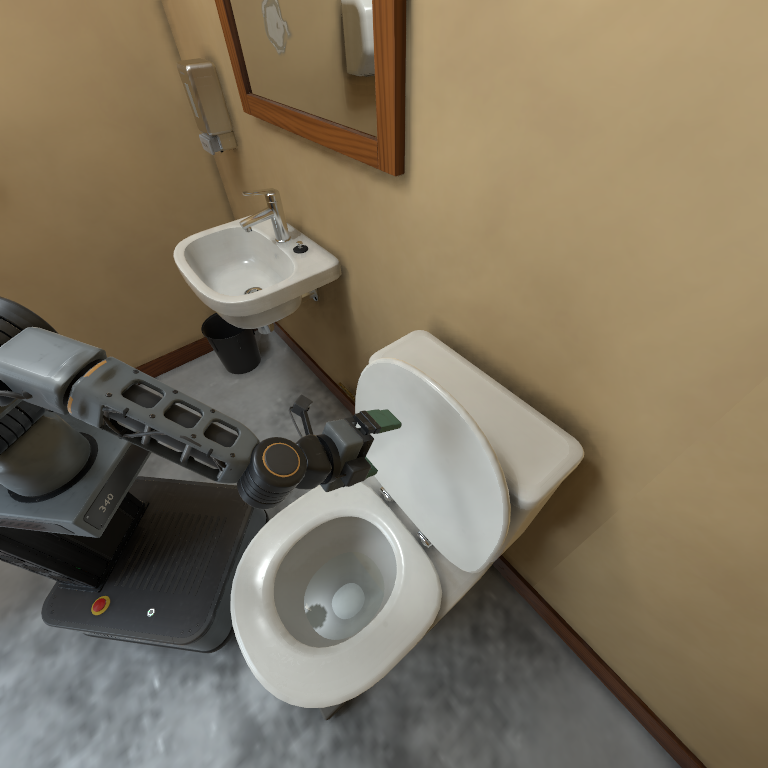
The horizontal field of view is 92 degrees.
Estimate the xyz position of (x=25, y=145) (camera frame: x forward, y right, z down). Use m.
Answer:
(1.223, -1.198, -0.797)

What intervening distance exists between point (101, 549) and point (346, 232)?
3.786 feet

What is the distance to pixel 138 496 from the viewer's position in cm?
125.3

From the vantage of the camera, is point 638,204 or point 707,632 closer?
point 638,204

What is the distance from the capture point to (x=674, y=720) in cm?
91.0

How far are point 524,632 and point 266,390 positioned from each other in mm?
1488

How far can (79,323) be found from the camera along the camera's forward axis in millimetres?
1619

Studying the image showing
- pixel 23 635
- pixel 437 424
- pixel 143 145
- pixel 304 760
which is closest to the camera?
pixel 437 424

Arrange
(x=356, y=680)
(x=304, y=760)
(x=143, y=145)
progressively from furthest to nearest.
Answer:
1. (x=143, y=145)
2. (x=304, y=760)
3. (x=356, y=680)

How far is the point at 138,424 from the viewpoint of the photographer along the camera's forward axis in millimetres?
410

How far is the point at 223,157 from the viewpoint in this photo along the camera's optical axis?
4.876 feet

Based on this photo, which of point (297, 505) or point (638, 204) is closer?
point (638, 204)

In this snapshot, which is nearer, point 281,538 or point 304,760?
point 281,538

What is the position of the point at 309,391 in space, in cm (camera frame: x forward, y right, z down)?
(187.6, -38.2, 3.8)

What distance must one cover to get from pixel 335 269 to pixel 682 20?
2.856 feet

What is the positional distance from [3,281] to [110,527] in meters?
1.066

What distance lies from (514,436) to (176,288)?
177.5 centimetres

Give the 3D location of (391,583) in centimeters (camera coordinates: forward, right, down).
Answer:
(99.0, 2.0, 54.0)

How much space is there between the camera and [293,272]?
3.526ft

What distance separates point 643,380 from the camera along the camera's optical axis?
0.545m

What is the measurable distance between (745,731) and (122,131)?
2.426 m

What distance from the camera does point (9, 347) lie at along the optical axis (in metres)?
0.385

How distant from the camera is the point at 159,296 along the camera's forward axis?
1.763m
